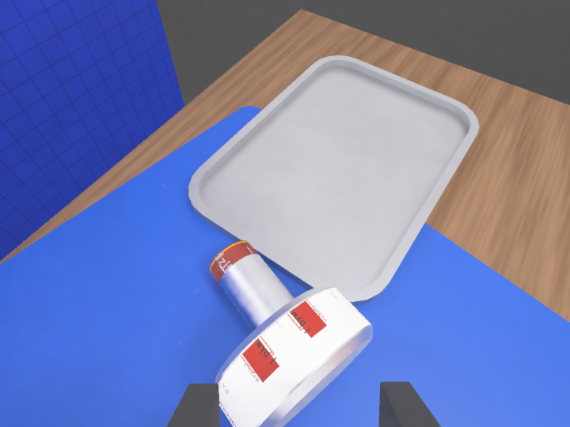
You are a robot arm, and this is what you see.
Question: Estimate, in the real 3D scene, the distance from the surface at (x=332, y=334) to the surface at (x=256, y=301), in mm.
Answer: 72

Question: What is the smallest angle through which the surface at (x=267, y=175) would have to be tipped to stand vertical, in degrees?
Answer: 90

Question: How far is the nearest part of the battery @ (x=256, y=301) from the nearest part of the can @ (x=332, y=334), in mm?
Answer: 5

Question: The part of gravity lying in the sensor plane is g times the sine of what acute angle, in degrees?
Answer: 33

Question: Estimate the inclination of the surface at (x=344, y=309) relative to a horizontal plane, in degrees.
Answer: 45

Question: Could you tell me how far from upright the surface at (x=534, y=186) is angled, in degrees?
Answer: 90

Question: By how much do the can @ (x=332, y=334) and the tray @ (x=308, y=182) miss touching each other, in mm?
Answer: 19

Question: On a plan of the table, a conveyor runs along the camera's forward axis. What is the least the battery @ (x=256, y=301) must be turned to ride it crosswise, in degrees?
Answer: 52

